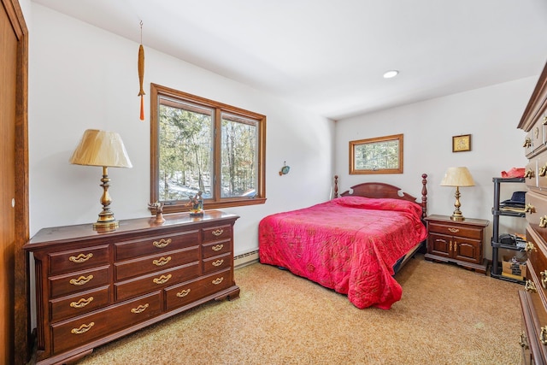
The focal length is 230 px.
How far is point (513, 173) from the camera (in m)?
2.62
